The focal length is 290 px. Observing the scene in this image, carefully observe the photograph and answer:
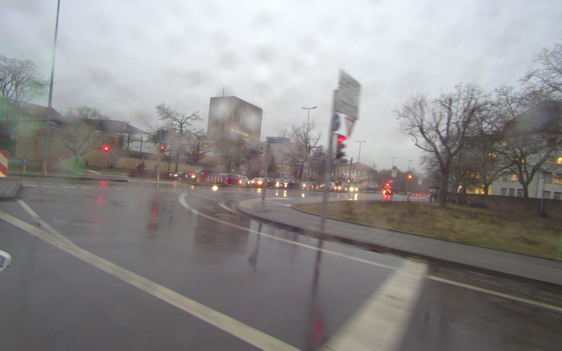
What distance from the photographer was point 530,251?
351 inches

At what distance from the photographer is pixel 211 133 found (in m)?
29.1

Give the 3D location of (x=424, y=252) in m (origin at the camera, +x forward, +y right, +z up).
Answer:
(7.77, 3.83, -1.80)

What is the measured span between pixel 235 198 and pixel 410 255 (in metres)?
11.0

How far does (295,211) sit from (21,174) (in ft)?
32.3

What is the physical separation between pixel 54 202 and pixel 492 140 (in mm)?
51478

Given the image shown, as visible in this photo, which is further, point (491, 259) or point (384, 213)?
point (384, 213)

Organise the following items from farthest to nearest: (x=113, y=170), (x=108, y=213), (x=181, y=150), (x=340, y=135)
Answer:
(x=181, y=150) → (x=113, y=170) → (x=340, y=135) → (x=108, y=213)

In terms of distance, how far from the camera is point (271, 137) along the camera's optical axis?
54.8 ft

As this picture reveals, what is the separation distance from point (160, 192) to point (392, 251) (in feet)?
40.9

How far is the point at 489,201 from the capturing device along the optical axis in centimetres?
4596

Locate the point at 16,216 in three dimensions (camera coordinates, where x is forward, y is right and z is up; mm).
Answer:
(8716, -8019, -952)

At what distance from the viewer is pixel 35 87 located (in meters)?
8.79

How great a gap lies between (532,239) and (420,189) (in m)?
33.8

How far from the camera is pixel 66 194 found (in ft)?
31.1

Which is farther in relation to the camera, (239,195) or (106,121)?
(106,121)

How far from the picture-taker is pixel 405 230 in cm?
1073

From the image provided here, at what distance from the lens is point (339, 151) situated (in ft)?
32.3

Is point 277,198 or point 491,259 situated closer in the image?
point 491,259

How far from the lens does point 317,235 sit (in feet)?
30.0

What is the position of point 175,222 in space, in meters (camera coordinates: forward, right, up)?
(8.55, -3.16, -1.10)

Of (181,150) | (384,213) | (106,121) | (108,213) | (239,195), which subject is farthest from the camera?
(181,150)

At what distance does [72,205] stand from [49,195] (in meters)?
0.70
